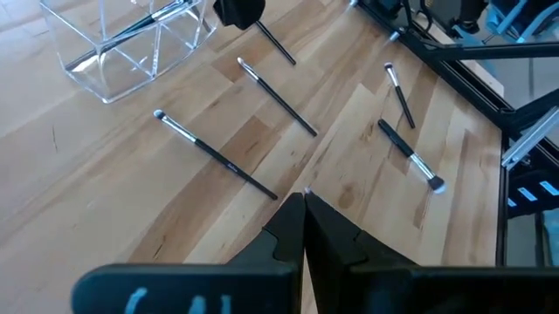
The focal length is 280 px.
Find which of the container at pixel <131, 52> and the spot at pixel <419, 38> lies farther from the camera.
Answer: Of the container at pixel <131, 52> and the spot at pixel <419, 38>, the one with the larger depth is the spot at pixel <419, 38>.
